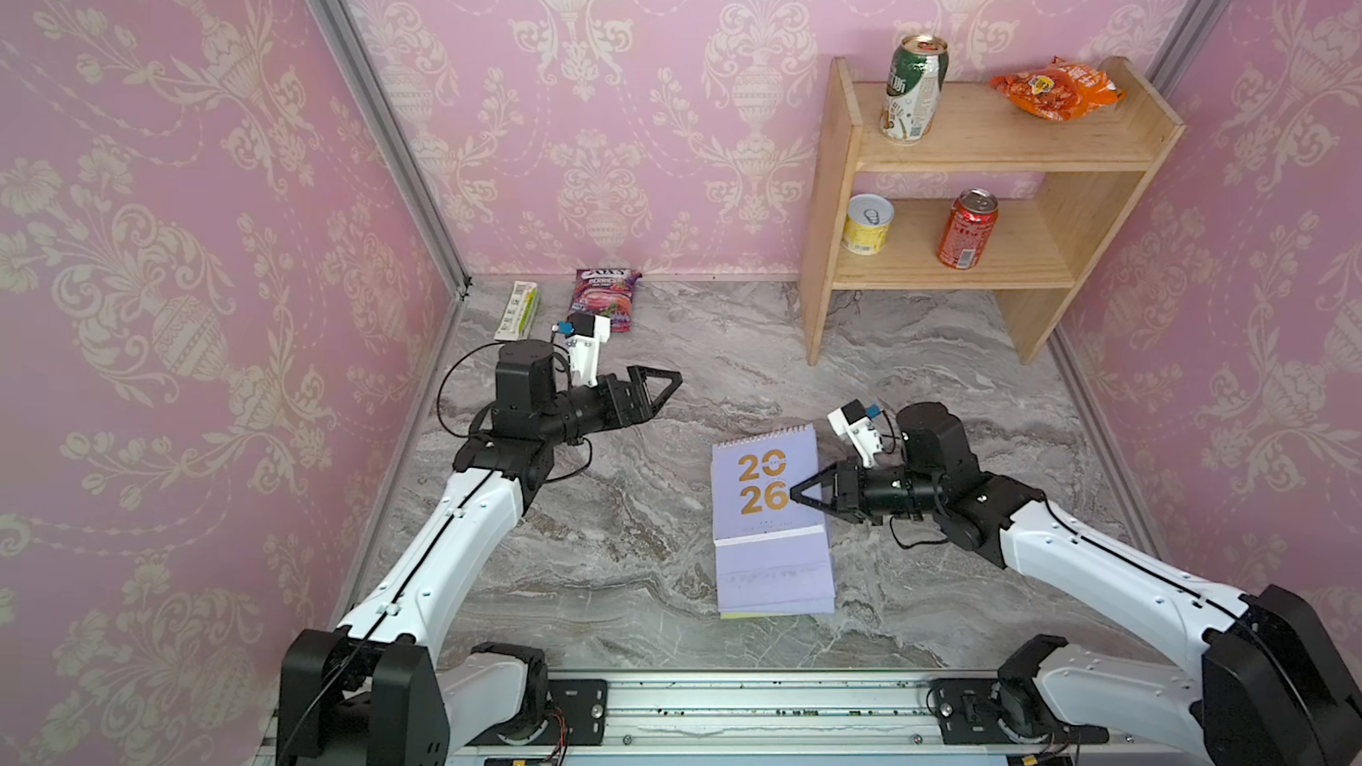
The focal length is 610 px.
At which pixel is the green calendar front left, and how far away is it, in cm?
(724, 615), 82.8 cm
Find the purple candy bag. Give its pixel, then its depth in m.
(615, 302), 1.147 m
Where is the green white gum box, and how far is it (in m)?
(515, 323), 1.104 m
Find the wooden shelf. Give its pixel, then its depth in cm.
(914, 263), 95.6 cm
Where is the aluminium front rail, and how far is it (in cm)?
(775, 739), 74.1 cm
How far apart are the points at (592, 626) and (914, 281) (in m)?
0.679
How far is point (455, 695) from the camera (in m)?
0.520
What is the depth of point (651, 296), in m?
1.205
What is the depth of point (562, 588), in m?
0.852
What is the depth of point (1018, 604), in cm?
83.8
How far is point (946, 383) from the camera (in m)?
1.073
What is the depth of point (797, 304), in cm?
119.2
